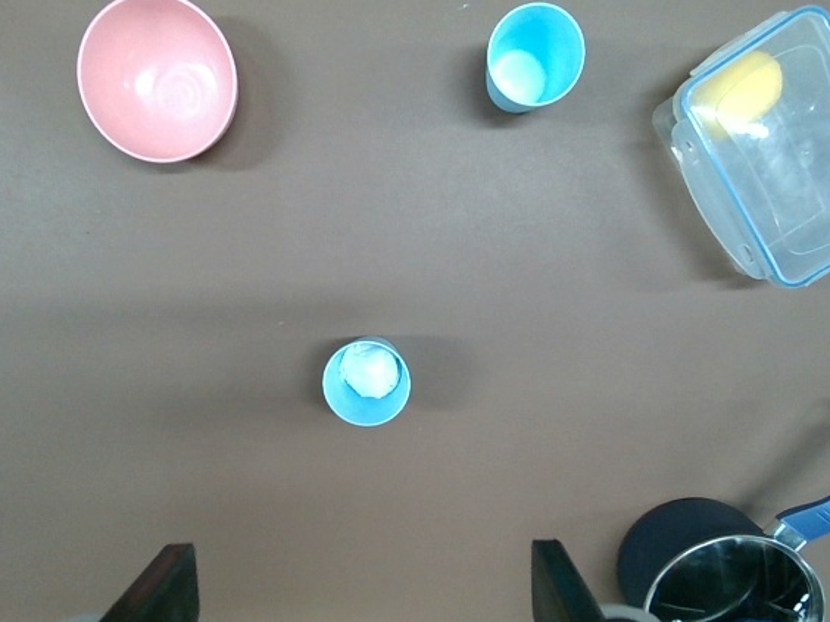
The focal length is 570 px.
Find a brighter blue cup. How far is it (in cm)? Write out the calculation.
Location: (536, 56)
Endpoints: (487, 58), (583, 58)
Size in the image = 583 - 487 = 96 px
Real size ≈ 8.4 cm
Depth = focal length · real size / size in the image = 570 · 8.4 / 96 = 49.9 cm
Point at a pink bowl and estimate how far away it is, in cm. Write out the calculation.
Location: (156, 74)
Endpoints: (78, 77), (236, 77)
Size in the image = 236 - 78 = 158 px
Real size ≈ 13.1 cm
Depth = focal length · real size / size in the image = 570 · 13.1 / 158 = 47.3 cm
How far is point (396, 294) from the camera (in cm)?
56.1
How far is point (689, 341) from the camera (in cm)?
56.5
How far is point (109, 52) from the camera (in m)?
0.49
